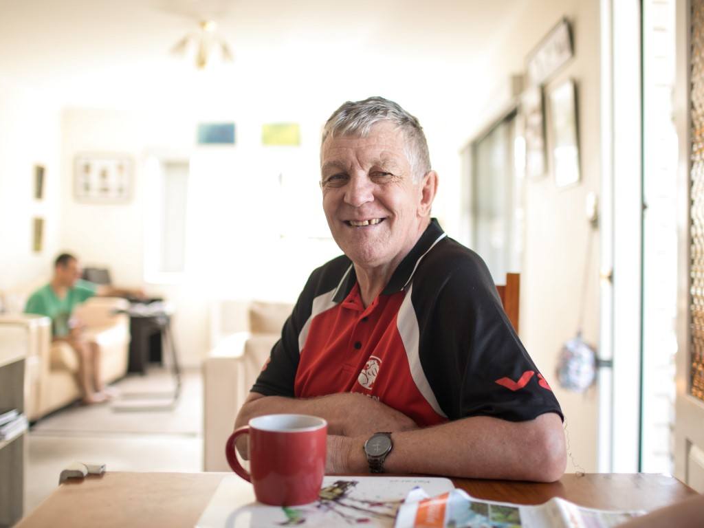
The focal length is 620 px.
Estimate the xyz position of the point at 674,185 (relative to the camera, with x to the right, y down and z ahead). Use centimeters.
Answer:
(125, -30, 241)

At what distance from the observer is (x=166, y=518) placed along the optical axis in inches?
27.0

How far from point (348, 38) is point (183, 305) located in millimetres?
3459

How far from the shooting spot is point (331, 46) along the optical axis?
4.79m

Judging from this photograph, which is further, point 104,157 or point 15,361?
point 104,157

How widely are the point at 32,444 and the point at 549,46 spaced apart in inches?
145

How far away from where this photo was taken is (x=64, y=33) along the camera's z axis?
4460 millimetres

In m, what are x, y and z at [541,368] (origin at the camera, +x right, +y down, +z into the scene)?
(1.06, 0.58, 3.48)

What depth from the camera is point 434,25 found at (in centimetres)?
432

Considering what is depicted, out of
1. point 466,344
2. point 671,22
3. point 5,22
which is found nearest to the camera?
point 466,344

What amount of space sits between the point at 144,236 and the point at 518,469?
6.39m

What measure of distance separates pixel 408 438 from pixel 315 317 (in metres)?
0.44

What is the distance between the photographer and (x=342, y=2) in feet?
12.9

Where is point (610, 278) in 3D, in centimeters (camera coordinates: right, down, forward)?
(101, 6, 244)

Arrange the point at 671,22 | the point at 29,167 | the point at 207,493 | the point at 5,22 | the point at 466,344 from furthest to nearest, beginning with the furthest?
the point at 29,167 → the point at 5,22 → the point at 671,22 → the point at 466,344 → the point at 207,493

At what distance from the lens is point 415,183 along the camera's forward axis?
1.20 meters

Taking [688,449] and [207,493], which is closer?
[207,493]

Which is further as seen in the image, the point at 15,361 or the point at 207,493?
the point at 15,361

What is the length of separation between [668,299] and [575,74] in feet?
3.66

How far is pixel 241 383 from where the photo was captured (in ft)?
8.40

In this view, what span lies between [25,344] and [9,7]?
2.58 m

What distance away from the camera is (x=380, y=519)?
649mm

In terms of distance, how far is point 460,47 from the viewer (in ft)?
15.7
